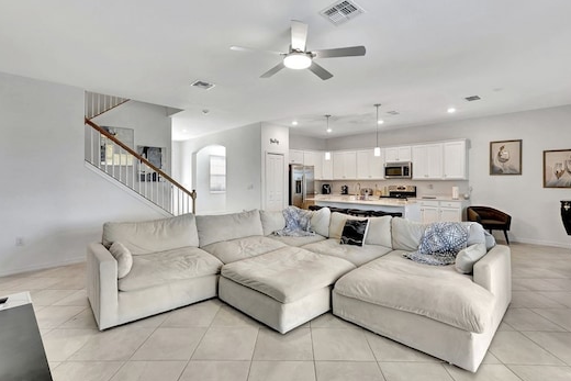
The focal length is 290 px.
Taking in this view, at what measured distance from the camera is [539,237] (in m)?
5.71

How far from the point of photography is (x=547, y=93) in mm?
4615

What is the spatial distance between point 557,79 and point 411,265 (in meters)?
3.66

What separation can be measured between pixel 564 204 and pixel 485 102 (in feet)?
7.36

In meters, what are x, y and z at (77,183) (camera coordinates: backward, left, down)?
(-4.71, 3.29, -0.11)

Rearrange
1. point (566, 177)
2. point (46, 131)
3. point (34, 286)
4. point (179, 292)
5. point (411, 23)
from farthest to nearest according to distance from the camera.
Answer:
point (566, 177)
point (46, 131)
point (34, 286)
point (179, 292)
point (411, 23)

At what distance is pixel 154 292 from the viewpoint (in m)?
2.89

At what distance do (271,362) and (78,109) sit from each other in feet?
15.7

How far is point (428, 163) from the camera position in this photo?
22.8 feet

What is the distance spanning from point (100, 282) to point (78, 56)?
2635 mm

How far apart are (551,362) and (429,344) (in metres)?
0.87

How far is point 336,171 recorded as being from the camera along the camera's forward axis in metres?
8.85

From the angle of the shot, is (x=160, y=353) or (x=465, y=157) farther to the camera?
(x=465, y=157)

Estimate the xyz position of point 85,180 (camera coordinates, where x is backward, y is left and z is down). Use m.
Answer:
(-4.78, 3.22, -0.17)

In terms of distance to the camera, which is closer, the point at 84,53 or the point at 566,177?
the point at 84,53

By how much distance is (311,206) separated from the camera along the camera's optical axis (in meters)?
7.28

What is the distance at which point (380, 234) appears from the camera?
12.2 feet

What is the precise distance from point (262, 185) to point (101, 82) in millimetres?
3826

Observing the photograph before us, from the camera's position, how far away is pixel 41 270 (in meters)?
4.34

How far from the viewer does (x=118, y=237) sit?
332 cm

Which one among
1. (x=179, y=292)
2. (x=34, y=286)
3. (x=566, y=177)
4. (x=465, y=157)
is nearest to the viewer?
(x=179, y=292)

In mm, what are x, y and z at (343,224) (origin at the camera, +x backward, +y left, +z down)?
(-4056, -818, 470)

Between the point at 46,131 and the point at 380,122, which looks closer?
the point at 46,131
